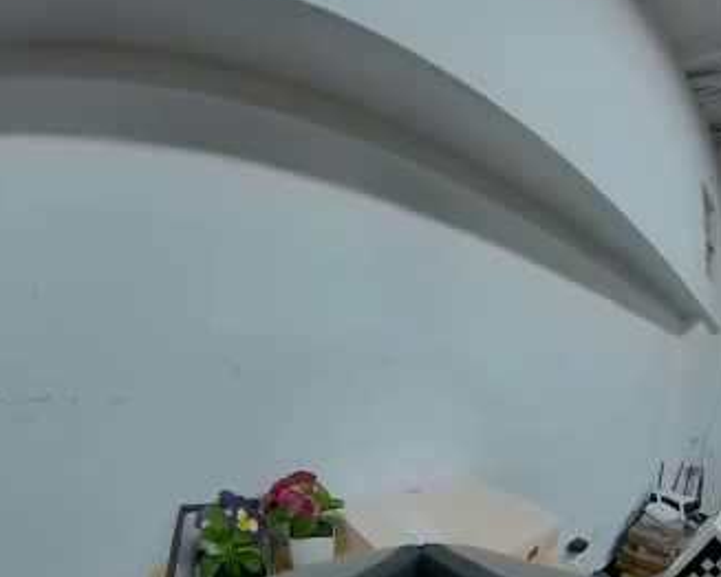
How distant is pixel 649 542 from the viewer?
874 mm

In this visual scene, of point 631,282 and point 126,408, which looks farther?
point 631,282

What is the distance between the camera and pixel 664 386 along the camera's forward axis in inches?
48.93

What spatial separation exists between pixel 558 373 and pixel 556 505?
0.453m

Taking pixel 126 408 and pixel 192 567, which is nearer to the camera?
pixel 192 567

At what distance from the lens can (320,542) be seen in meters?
0.370

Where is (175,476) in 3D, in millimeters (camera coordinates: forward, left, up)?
(395, 270, -243)

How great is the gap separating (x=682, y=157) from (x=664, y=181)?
453 millimetres

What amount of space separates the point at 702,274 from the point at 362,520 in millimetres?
1876

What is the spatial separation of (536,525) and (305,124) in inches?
29.31

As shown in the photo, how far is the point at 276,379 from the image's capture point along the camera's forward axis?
47.8cm

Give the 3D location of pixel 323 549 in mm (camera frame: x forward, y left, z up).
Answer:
(369, 66, -352)

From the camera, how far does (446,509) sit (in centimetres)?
46.2

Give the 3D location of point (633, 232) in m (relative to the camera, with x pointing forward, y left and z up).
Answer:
(0.757, -0.727, 0.201)

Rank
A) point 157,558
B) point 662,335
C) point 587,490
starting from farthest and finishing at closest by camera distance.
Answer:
1. point 662,335
2. point 587,490
3. point 157,558

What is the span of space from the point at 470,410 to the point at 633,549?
1458mm

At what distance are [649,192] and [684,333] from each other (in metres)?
1.326

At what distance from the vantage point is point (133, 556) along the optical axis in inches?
13.48

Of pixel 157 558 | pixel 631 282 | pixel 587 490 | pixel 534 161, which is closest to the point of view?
pixel 157 558

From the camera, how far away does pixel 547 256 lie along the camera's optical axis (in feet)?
2.571

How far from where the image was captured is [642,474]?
113.2 centimetres

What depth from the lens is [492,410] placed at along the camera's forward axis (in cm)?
66.2

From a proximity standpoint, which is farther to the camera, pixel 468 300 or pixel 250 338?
pixel 468 300
